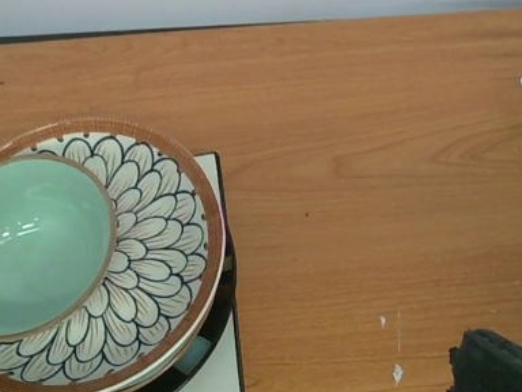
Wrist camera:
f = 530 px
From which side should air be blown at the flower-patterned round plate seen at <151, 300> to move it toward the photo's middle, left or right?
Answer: left
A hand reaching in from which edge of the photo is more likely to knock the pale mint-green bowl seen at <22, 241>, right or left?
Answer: left
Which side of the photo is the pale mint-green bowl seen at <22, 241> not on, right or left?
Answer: right
